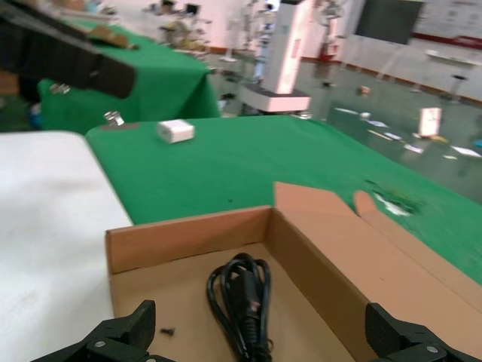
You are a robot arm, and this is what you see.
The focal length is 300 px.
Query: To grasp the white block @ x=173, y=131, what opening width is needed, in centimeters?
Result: 6.7 centimeters
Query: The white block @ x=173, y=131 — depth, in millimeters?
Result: 543 millimeters
